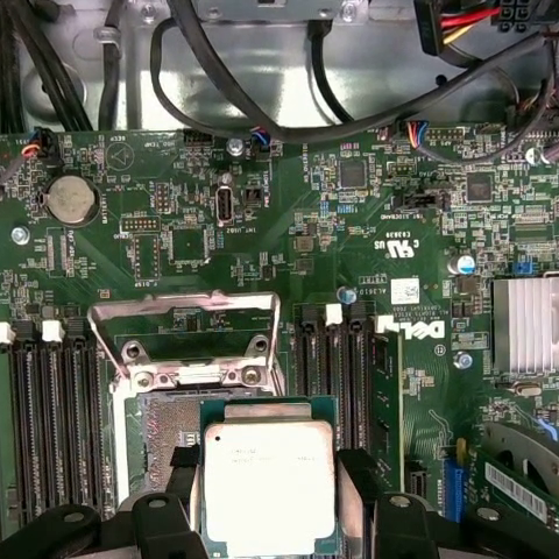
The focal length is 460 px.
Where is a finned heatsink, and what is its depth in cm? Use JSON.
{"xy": [549, 328], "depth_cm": 20.0}
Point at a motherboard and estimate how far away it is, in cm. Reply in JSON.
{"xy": [174, 270], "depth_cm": 20.3}
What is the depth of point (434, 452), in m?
0.21
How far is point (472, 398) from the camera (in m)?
0.21
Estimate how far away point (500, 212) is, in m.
0.21
